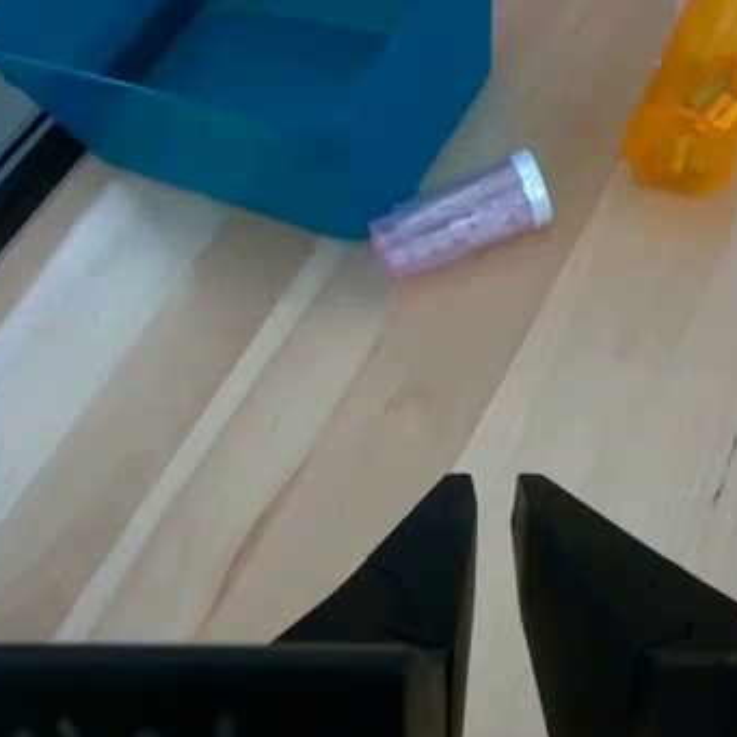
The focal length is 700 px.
**Question:** Pretend the robot grabs the orange bottle at (714, 98) and brings it to the purple vial at (461, 210). Does the gripper carry it left or right in the frame?
**Answer:** Left.

**Question:** For the gripper to back away from the purple vial at (461, 210), is the correct image-space direction up or down?
**Answer:** Down.

**Question:** Moving the purple vial at (461, 210) toward the orange bottle at (714, 98): up or down, as seen in the picture?
**Answer:** Up.

